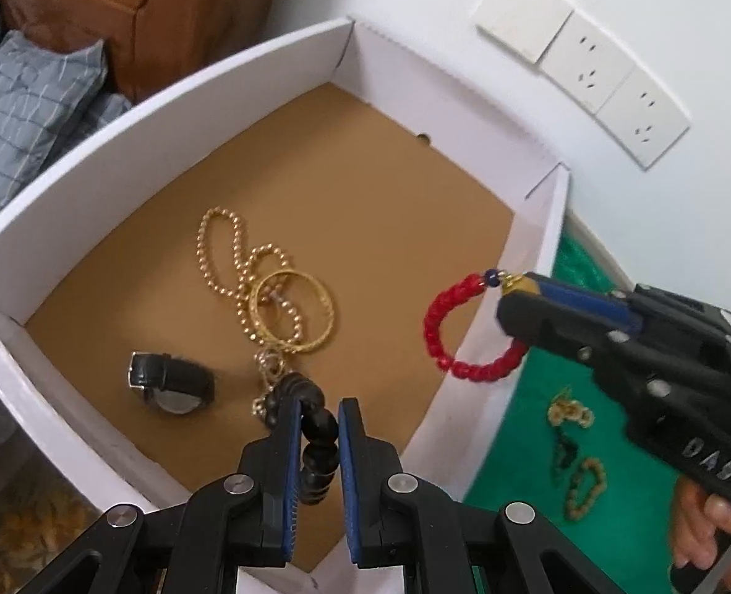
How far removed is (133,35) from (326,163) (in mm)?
398

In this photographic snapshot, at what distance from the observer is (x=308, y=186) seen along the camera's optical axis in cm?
35.4

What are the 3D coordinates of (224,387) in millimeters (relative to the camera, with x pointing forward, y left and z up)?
(253, 99, -64)

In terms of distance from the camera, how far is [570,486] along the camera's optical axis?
1.082 ft

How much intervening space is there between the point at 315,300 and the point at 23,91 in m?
0.722

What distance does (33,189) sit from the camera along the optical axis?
0.530 feet

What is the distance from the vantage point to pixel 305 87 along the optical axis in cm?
40.6

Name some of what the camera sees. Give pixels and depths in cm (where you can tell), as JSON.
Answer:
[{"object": "gold bangle", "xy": [295, 311]}, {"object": "gold bead chain", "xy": [227, 266]}, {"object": "black bead bracelet", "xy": [312, 440]}, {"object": "red bead bracelet", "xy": [449, 336]}, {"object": "black watch", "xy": [168, 382], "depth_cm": 18.2}, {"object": "green cloth", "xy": [537, 460], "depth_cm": 32.6}]

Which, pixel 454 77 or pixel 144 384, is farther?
pixel 454 77

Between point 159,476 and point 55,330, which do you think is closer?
point 159,476

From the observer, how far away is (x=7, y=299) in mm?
176

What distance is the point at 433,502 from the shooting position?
0.067 metres

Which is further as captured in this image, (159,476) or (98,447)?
(159,476)

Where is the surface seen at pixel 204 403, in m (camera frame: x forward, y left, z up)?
(0.237, 0.109, -0.072)

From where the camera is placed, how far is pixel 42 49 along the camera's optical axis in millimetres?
489

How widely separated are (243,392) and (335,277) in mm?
124

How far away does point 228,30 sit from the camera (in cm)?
37.8

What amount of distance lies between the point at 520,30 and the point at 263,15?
1.106 ft
